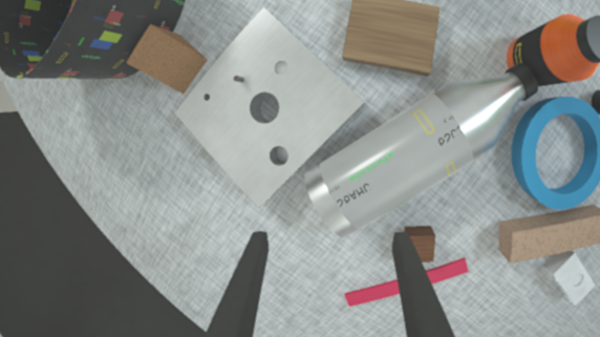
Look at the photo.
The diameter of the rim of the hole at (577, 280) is 1.6 cm.
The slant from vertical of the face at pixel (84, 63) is 2 degrees.
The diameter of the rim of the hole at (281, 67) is 1.2 cm.
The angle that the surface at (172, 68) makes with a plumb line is 41 degrees.
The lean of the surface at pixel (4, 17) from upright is 1 degree.
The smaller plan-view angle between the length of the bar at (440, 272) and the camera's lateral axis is 21 degrees.
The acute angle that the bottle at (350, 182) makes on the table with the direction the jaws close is 33 degrees.
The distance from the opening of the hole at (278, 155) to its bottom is 2.1 cm.
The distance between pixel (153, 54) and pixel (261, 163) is 15.3 cm.
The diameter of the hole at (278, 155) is 1.7 cm.
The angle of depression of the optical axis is 73 degrees.
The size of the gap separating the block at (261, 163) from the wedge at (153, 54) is 1.9 cm.
